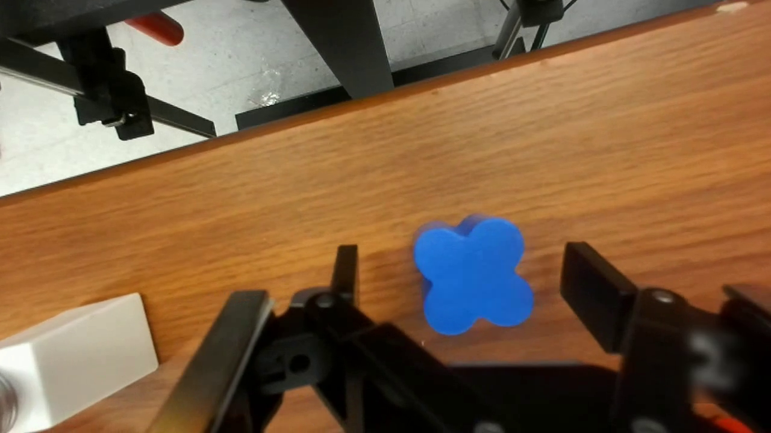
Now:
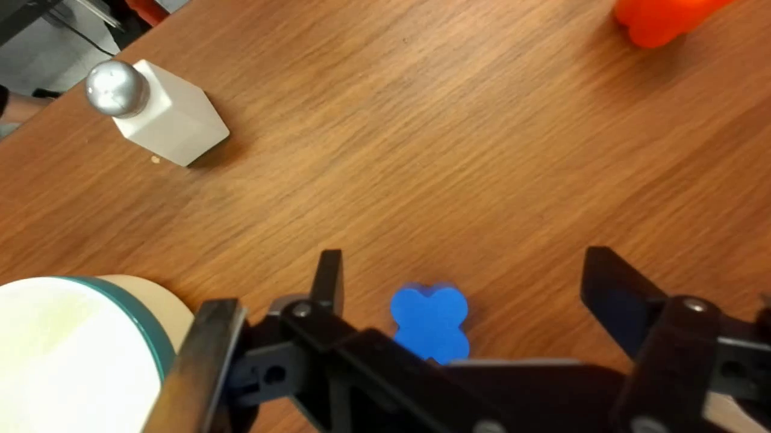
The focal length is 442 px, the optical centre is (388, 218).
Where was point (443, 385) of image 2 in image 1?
on the gripper
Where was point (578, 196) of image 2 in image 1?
out of view
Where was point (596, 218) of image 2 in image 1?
out of view
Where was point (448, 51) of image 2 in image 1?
hidden
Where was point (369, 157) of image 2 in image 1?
out of view
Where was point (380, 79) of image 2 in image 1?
hidden
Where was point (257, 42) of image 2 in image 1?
[222, 259]
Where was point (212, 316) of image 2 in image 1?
on the gripper
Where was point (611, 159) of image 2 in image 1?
out of view
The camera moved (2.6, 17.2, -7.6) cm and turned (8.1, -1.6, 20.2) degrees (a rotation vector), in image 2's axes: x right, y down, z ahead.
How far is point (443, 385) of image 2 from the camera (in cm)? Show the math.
Same point in image 1: it moves with the camera, so can't triangulate
Estimated depth ≈ 7.9 cm
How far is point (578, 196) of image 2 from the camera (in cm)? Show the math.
Same point in image 1: out of view, so can't triangulate
Estimated depth ≈ 23.8 cm
